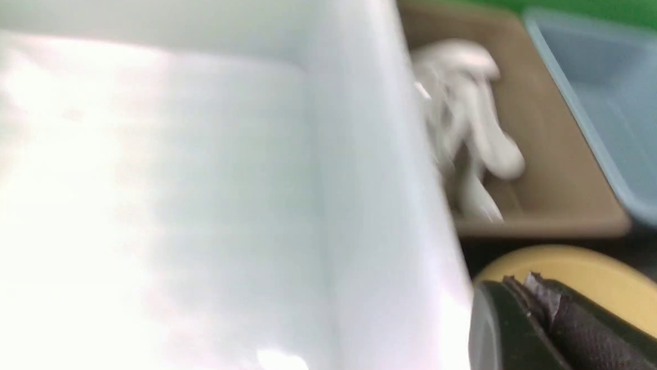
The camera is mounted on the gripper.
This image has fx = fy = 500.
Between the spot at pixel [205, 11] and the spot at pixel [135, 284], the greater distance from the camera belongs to the spot at pixel [205, 11].
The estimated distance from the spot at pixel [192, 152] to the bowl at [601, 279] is 36.8 centimeters.
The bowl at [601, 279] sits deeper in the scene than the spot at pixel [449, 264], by 13.2 centimeters.
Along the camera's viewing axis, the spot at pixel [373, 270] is 32.5 centimeters out.
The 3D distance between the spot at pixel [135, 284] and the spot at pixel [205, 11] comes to 26.0 centimeters.
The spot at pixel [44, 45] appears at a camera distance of 48.4 centimeters.
